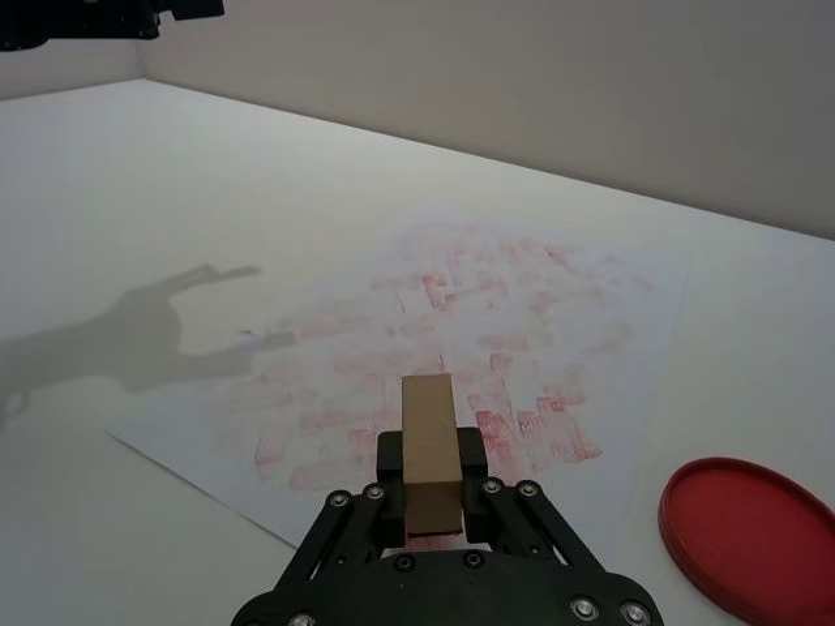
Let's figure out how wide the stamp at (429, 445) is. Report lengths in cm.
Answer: It measures about 1.7 cm.
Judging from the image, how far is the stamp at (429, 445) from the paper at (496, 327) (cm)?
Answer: Close to 14.0 cm.
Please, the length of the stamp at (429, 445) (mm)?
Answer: It's about 50 mm long.
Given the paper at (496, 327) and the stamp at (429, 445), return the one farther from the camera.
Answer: Looks like the paper.
